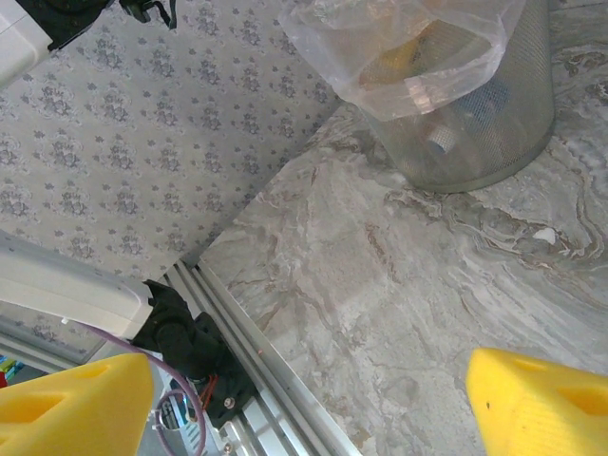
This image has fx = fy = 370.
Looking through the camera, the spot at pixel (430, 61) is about 32.7 cm away.
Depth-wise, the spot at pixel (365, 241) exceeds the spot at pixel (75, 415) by 45.8 cm.
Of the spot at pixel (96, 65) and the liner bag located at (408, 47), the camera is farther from the spot at pixel (96, 65).
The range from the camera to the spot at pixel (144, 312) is 42.9 cm.
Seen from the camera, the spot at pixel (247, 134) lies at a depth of 79.1 cm.
